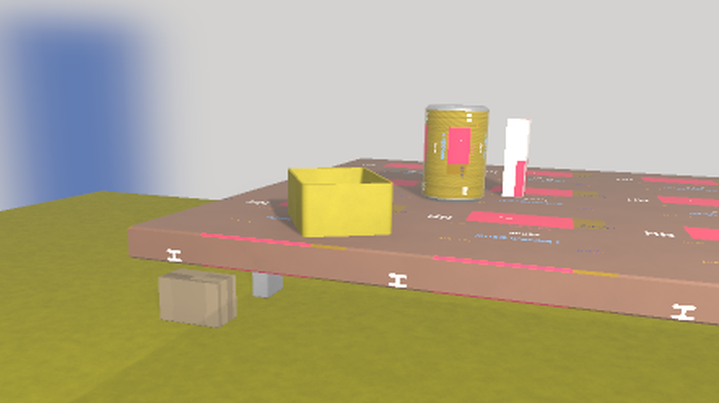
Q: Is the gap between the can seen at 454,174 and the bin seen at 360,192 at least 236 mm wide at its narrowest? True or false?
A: false
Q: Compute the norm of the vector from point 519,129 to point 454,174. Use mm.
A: 112 mm
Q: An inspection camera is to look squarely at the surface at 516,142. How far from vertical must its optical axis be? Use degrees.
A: 90 degrees
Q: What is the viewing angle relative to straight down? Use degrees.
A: 80 degrees
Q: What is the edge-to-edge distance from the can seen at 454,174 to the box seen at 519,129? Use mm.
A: 32 mm
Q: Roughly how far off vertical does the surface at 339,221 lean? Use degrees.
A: 0 degrees
